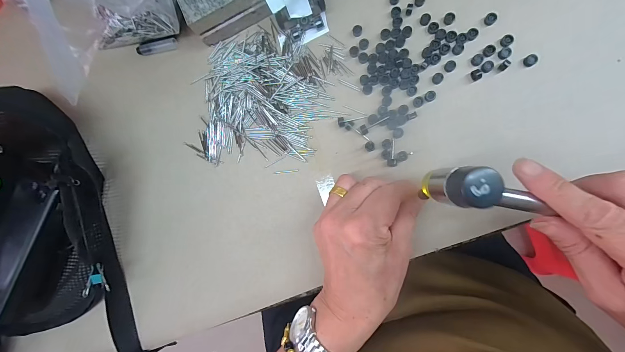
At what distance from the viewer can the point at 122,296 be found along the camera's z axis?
28.9 centimetres

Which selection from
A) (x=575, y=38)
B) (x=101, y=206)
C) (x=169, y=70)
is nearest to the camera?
(x=575, y=38)

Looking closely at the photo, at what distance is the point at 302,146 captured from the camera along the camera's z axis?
27.0 centimetres

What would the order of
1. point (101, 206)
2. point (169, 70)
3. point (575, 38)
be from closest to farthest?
point (575, 38) < point (101, 206) < point (169, 70)

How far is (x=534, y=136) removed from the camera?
233 mm

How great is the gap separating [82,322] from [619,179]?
468 mm

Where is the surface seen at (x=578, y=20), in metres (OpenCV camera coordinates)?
(0.225, -0.131, 0.233)

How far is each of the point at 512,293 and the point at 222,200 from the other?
296mm

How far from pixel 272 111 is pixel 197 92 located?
8.7 centimetres

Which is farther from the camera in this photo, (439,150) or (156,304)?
(156,304)

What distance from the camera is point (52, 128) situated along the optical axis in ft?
0.821

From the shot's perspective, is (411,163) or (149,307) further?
(149,307)

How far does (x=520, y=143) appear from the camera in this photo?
23.3 centimetres

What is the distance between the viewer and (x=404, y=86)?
0.831 feet

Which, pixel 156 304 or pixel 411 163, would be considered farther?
pixel 156 304

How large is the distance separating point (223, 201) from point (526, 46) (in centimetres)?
31.0

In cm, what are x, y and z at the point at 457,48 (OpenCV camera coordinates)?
(12.9, -11.4, 24.7)

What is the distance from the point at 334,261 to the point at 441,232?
108 millimetres

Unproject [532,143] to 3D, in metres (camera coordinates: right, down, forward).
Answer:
(0.184, -0.027, 0.232)

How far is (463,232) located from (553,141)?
0.104 meters

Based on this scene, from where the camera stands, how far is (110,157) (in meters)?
0.308

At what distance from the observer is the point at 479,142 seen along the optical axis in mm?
239

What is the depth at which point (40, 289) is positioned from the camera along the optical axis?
29.3cm
